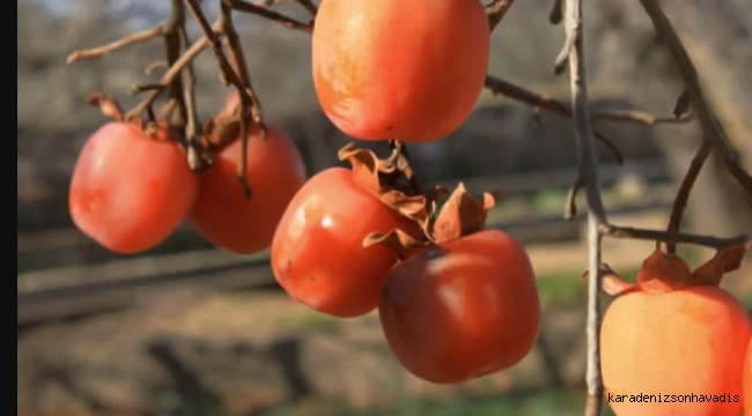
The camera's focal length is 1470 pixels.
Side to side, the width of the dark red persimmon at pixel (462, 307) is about 2.6 in.
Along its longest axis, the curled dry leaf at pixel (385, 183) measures 1.9 in.
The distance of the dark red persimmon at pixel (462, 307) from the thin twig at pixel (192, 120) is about 8.4 in.
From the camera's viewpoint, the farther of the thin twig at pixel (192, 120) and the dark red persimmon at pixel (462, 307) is the thin twig.
